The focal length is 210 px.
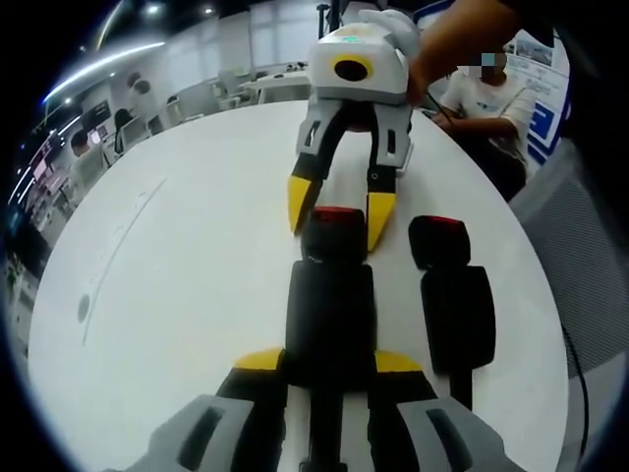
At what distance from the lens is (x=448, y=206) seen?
0.698 ft

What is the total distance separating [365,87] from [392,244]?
0.455 ft

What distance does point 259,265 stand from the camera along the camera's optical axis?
0.163 meters

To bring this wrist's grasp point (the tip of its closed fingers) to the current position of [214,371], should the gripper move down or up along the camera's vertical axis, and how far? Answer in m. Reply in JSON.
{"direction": "down", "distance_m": 0.020}

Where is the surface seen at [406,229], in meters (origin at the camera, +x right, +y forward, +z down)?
(0.080, 0.188, -0.024)

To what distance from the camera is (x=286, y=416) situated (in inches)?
3.81

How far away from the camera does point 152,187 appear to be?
0.254 meters

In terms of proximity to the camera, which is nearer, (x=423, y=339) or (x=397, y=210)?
(x=423, y=339)

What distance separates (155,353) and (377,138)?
253 mm

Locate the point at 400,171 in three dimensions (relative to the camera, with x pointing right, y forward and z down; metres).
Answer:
(0.064, 0.155, -0.068)

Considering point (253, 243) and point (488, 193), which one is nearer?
point (253, 243)

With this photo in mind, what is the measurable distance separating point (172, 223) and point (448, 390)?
306 mm

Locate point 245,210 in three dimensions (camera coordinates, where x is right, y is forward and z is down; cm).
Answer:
(-8.1, 20.3, -4.5)

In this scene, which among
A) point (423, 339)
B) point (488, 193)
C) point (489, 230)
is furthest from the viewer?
point (488, 193)

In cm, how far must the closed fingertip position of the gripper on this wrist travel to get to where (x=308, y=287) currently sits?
4.1

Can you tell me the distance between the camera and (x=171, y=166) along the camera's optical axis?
0.294m

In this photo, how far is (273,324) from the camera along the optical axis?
0.134 metres

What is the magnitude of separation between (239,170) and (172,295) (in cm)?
19.0

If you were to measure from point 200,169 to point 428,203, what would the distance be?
0.327 metres

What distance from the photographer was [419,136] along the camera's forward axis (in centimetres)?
35.6

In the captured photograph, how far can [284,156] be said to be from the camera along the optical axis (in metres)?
0.275

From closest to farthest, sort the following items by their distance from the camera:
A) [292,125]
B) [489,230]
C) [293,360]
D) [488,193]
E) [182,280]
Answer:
1. [293,360]
2. [182,280]
3. [489,230]
4. [488,193]
5. [292,125]

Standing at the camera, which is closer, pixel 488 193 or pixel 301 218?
pixel 301 218

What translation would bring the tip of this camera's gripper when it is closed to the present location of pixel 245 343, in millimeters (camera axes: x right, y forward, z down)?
(-56, 9, 2)

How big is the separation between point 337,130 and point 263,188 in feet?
0.351

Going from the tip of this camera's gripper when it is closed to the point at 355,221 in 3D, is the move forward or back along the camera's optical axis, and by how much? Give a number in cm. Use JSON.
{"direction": "forward", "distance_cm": 4.3}

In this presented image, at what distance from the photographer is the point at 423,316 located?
0.136 meters
